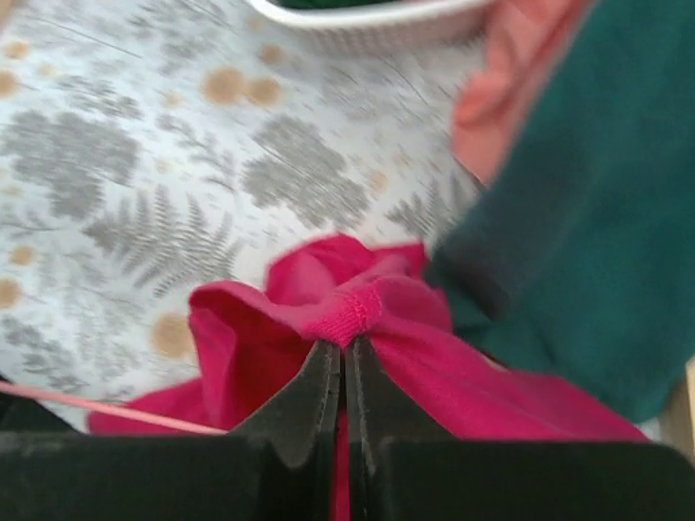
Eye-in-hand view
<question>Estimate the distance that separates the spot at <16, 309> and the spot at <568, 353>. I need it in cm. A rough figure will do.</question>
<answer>49</answer>
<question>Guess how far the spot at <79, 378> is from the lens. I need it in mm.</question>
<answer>473</answer>
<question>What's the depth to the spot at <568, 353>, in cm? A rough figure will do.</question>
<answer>41</answer>
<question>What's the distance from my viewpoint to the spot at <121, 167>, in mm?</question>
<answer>509</answer>
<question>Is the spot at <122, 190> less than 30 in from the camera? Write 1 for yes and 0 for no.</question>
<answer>1</answer>
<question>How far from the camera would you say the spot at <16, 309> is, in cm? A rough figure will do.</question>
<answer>50</answer>
